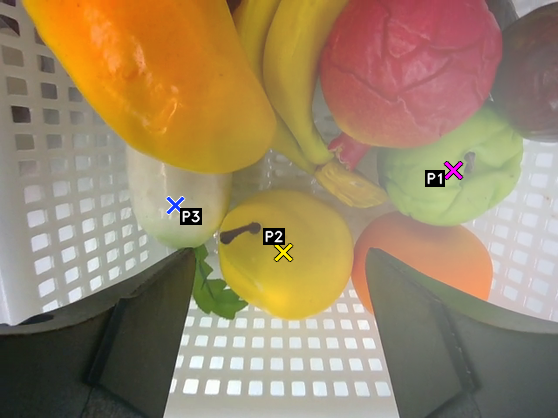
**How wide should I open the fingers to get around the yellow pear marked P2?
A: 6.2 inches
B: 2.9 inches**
B

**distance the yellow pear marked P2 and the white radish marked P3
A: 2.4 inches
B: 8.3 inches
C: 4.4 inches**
A

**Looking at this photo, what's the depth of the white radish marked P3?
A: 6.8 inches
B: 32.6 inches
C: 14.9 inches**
A

